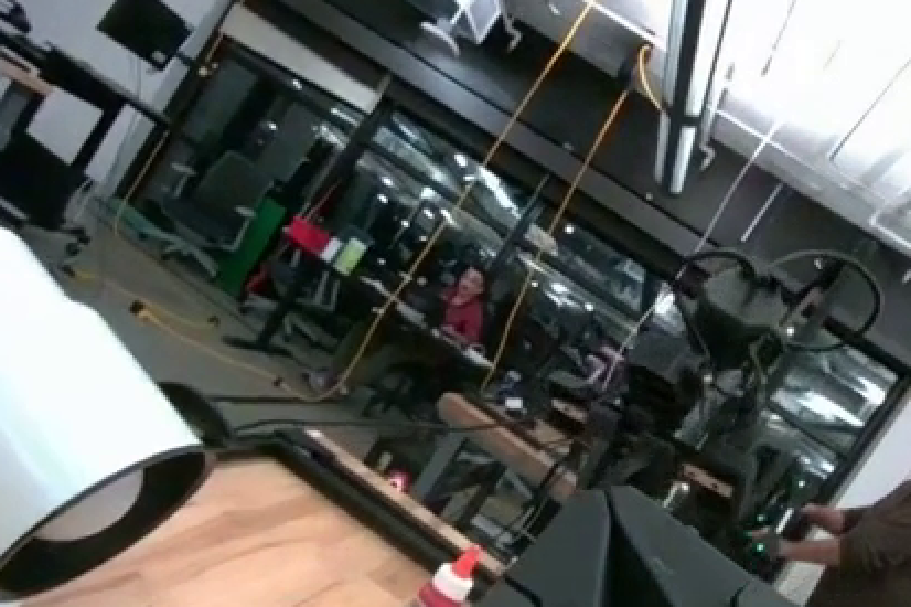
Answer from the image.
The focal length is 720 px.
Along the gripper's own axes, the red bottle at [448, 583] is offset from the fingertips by 0.082m to the left, 0.248m down and 0.348m forward.
